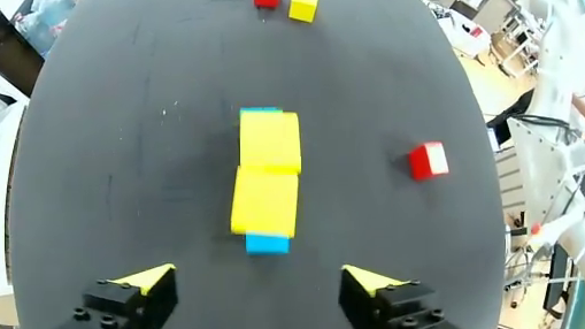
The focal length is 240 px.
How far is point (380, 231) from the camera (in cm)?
20.2
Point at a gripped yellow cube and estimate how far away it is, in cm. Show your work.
Pixel: (270, 134)
Opposite edges: (240, 142), (299, 142)
Apparent size = 299 - 240 = 59 px
Physical size ~ 3.0 cm
Distance = focal length * physical size / apparent size = 240 * 3.0 / 59 = 12.2 cm
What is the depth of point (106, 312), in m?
0.063
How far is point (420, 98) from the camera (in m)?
0.238
